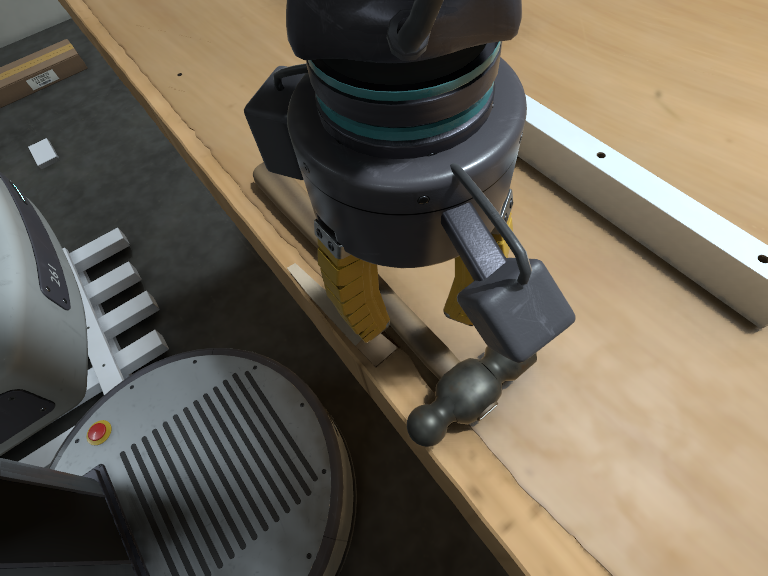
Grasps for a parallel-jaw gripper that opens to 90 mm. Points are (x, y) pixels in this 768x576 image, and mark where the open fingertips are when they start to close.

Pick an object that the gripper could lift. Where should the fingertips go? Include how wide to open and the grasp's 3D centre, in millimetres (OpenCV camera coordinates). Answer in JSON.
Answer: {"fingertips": [[89, 446], [107, 418]], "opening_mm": 57, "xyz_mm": [-551, 279, 872]}

